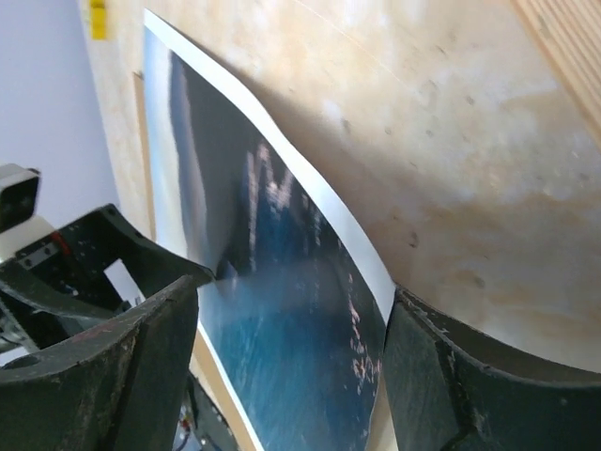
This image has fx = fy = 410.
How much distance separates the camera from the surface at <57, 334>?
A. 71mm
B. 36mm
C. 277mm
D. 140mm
C
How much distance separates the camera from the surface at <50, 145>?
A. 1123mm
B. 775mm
B
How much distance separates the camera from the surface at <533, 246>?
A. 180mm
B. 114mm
B
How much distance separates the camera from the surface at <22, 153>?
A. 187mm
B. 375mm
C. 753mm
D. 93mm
C
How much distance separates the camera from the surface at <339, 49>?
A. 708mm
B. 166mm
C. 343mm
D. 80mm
B
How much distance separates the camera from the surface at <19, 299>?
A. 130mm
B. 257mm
B
